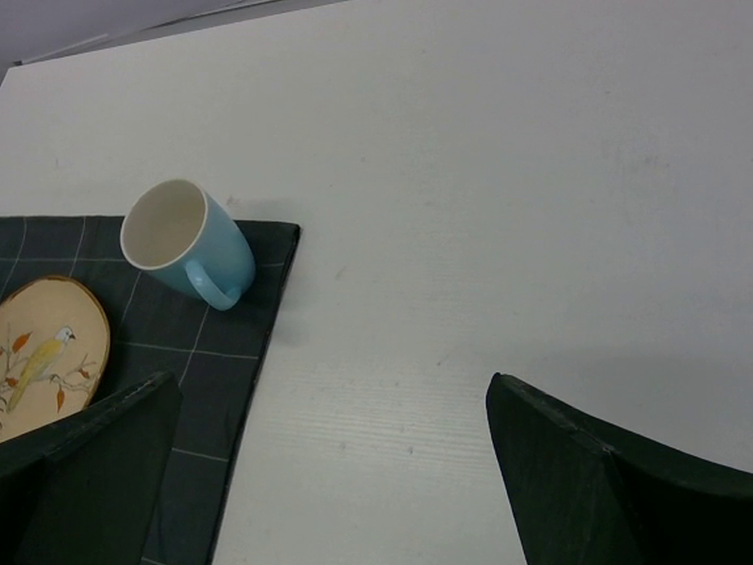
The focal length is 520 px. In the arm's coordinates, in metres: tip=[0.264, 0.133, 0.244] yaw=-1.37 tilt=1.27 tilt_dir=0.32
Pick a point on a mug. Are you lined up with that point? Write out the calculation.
Mug: pixel (178, 235)
Going straight down, the gripper lands at: (455, 465)
Error right in the picture ≈ -0.207 m
Error up in the picture ≈ 0.190 m
Picture right, in the arm's axes = (cos(yaw), sin(yaw)) = (cos(-1.37), sin(-1.37)) = (0.199, -0.980)
Picture up, in the arm's axes = (-sin(yaw), cos(yaw)) = (0.980, 0.199)
Move = error right × picture right + error up × picture up = -0.207 × (0.199, -0.980) + 0.190 × (0.980, 0.199) = (0.145, 0.241) m
New position = tip + move = (0.264, 0.133) + (0.145, 0.241) = (0.409, 0.374) m
Distance to move = √(0.145² + 0.241²) = 0.281 m
Lined up (within 0.02 m)? 0.281 ≥ 0.02, so no
